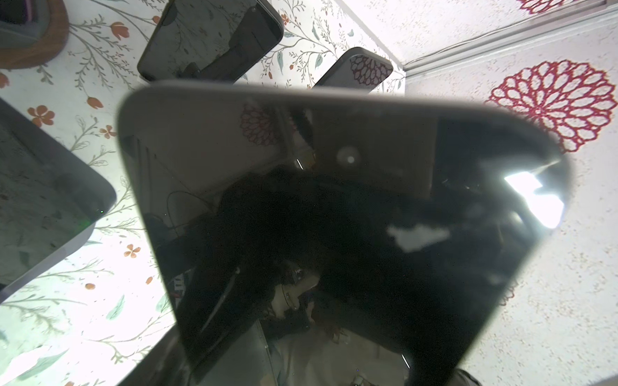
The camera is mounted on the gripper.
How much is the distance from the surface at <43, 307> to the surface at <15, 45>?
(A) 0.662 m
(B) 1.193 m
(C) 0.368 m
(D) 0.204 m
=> D
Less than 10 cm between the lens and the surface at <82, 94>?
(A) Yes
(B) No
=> B
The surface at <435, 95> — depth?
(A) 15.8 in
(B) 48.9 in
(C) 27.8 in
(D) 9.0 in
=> C
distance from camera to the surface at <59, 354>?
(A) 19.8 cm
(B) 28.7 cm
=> A
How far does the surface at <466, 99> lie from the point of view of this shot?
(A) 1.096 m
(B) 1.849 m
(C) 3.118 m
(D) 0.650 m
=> D
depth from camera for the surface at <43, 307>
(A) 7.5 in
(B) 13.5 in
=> A
